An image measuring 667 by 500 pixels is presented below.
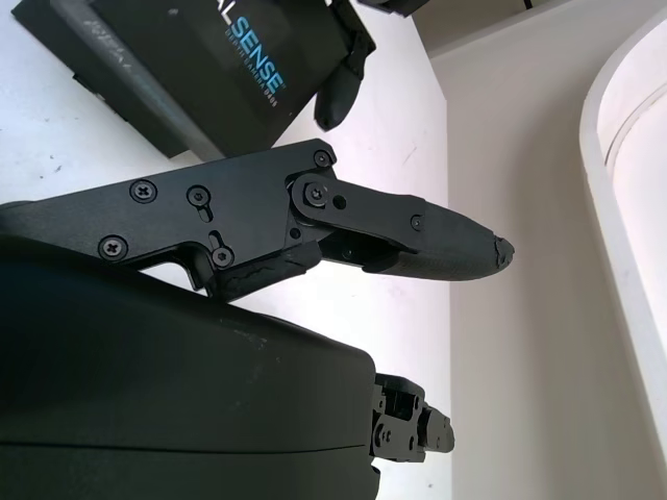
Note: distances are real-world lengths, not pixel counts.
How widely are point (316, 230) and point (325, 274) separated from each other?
0.823 ft

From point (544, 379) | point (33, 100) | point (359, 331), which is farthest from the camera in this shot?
point (544, 379)

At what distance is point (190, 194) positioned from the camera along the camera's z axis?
74 mm

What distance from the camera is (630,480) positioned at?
1.548 feet

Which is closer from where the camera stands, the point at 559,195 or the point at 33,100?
the point at 33,100

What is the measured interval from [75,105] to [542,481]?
2.007 ft

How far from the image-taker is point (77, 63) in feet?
0.587

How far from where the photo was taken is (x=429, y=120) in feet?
2.476

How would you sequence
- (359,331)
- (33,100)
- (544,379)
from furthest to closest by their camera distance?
(544,379)
(359,331)
(33,100)

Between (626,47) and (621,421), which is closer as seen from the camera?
(621,421)

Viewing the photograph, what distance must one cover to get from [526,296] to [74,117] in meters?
0.620

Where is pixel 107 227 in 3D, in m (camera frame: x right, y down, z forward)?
(-0.038, -0.004, 0.066)

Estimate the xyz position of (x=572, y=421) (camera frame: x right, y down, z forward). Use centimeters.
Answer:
(29.9, 22.1, 52.7)

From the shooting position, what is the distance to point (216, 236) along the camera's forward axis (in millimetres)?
76

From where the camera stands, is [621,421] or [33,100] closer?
[33,100]

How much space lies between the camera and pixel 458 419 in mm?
591

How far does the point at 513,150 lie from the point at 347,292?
575mm

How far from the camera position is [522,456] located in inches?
21.03

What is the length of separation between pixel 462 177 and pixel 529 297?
0.925ft

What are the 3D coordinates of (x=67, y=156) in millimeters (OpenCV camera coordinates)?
(-122, -42, 179)

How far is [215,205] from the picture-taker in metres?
0.076

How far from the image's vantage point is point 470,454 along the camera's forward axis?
1.848 feet

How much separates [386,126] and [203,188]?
0.488 meters
